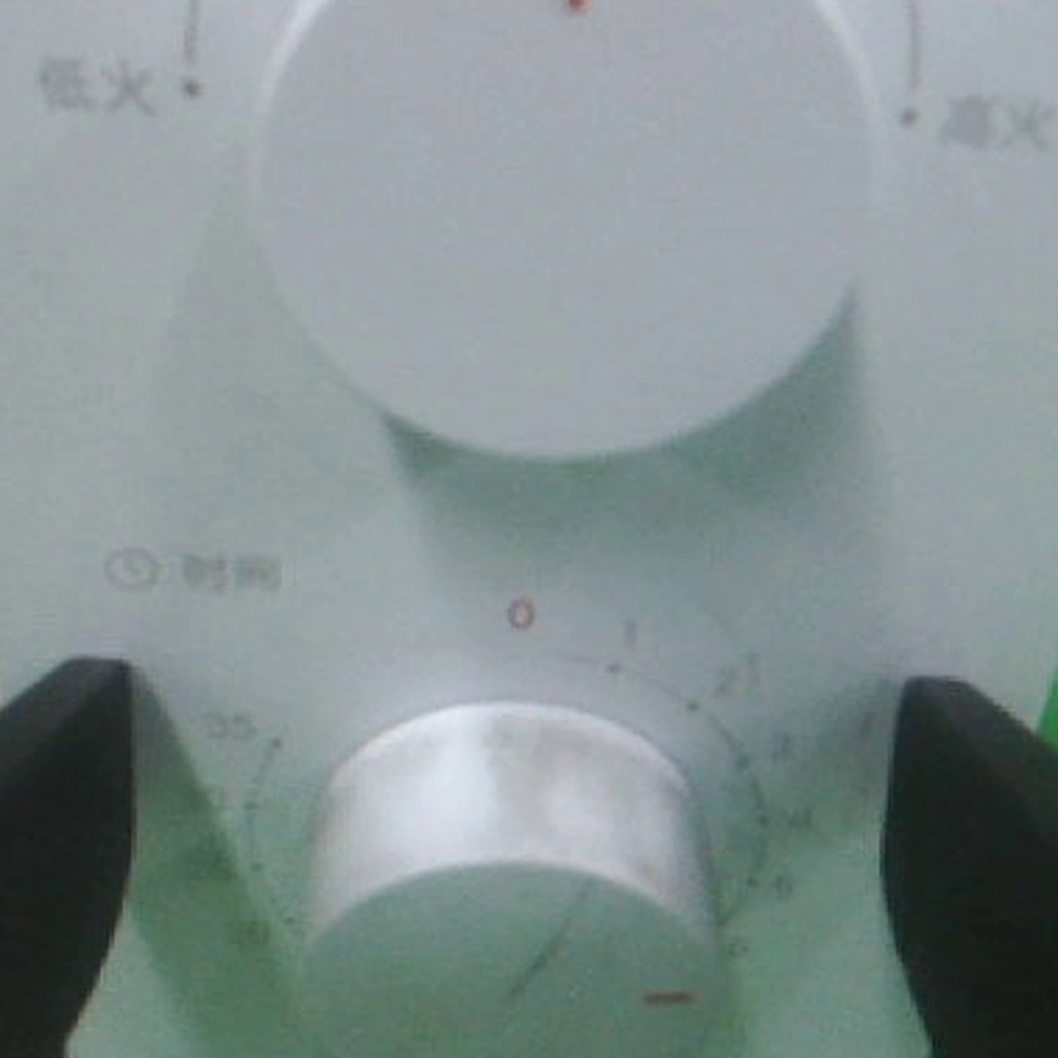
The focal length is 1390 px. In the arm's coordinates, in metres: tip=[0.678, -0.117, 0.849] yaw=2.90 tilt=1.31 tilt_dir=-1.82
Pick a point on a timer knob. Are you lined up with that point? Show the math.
Timer knob: pixel (523, 886)
Spot straight below the gripper: (527, 762)
Gap right in the image ≈ -0.001 m
Gap up in the image ≈ -0.010 m
Image right, in the arm's axes = (cos(yaw), sin(yaw)) = (cos(2.90), sin(2.90)) = (-0.971, 0.239)
Image up, in the arm's axes = (-sin(yaw), cos(yaw)) = (-0.239, -0.971)
Move = gap right * image right + gap up * image up = -0.001 * (-0.971, 0.239) + (-0.010) * (-0.239, -0.971) = (0.003, 0.009) m
New position = tip + move = (0.678, -0.117) + (0.003, 0.009) = (0.681, -0.108) m
Length of the move = sqrt(0.003^2 + 0.009^2) = 0.009 m
Lined up (within 0.02 m)? 0.009 < 0.02, so yes
